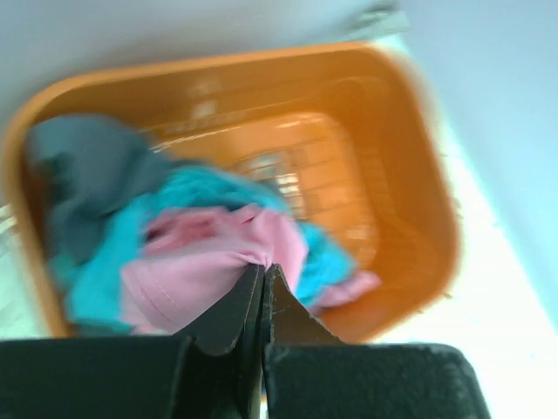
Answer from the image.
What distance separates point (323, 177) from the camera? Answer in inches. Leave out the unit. 18.7
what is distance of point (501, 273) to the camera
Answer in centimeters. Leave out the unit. 63.8
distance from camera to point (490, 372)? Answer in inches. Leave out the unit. 23.7
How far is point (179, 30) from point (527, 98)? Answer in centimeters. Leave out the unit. 49.2
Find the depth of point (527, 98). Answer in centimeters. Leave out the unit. 49.3
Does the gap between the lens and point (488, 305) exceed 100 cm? No
